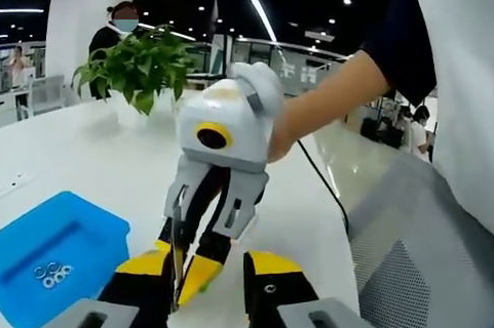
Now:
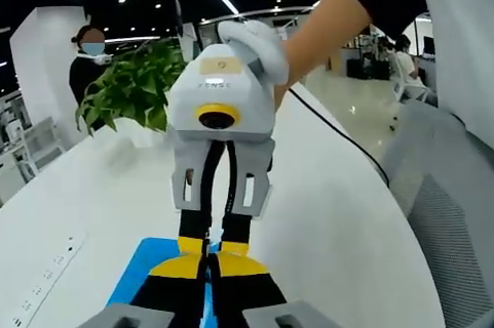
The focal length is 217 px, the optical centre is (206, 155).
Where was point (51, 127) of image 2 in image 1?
[60, 85]
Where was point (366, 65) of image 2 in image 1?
[381, 128]
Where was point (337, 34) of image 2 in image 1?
moved
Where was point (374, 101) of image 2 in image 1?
[378, 166]
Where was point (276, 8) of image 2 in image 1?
[313, 48]
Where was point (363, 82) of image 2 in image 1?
[373, 144]
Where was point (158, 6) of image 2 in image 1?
[201, 9]
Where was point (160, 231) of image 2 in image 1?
[92, 196]
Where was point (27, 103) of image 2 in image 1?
[47, 55]
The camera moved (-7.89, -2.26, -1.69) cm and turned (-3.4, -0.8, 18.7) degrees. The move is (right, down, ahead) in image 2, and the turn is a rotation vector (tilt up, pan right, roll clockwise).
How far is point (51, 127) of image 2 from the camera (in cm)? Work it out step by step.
Match in image 1: (60, 85)
Lens distortion: too large to triangulate
Depth: about 206.2 cm
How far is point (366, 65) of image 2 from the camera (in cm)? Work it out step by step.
Match in image 1: (381, 128)
Lens distortion: too large to triangulate
Depth: about 391.7 cm
